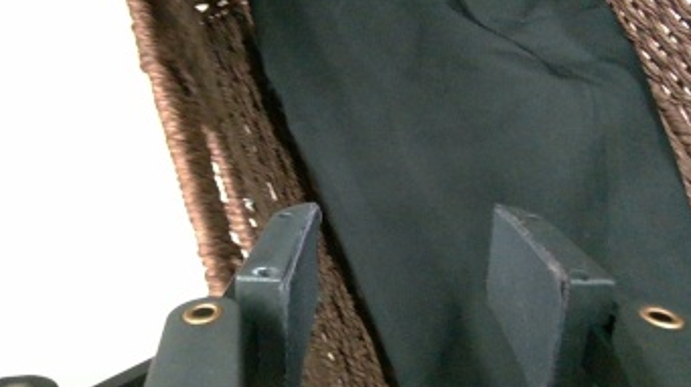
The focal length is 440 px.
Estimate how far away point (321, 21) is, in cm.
26.4
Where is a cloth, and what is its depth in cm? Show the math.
Position in the image: (456, 80)
Edge pixels: (333, 225), (656, 112)
Apparent size = √((656 − 333)² + (225 − 112)²) = 342 px
Actual size ≈ 18.3 cm
Distance from the camera = focal length × actual size / apparent size = 440 × 18.3 / 342 = 23.5 cm
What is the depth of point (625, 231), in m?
0.204
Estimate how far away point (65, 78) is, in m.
0.328
